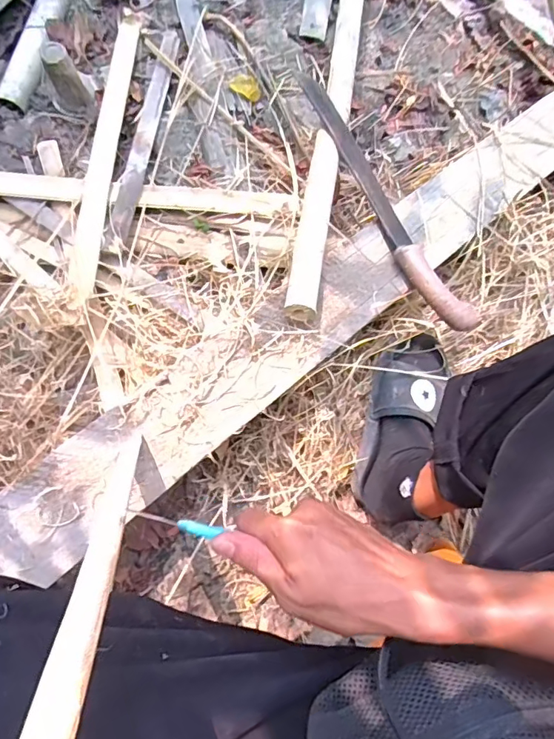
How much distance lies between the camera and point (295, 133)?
795mm

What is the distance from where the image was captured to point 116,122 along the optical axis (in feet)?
2.491

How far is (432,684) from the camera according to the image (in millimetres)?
311

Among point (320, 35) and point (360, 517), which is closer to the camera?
point (360, 517)

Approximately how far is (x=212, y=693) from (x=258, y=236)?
57.1 cm

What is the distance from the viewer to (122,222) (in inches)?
27.09

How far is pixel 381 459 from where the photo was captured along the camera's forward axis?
65.3cm

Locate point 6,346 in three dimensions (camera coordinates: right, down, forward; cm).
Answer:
(-37.5, -3.2, 68.4)

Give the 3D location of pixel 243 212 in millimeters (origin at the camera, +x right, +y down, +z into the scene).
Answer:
(-51, -235, 741)

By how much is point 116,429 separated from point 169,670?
261 mm

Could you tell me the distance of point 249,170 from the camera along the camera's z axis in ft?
2.484

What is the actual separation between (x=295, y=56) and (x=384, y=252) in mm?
437

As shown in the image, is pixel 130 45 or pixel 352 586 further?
pixel 130 45

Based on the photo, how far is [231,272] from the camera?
724mm

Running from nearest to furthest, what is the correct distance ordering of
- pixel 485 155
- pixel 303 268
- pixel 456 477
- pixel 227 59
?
pixel 456 477 → pixel 303 268 → pixel 485 155 → pixel 227 59

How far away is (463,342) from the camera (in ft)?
2.346

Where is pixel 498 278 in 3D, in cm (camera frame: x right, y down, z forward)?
(31.5, -13.1, 70.4)

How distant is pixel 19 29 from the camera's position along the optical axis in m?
0.806

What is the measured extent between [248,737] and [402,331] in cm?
47.7

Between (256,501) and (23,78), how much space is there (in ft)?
2.488

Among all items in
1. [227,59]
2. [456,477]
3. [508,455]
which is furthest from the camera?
[227,59]

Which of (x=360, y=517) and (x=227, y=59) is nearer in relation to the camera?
(x=360, y=517)

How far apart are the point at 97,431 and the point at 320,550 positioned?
1.057 ft
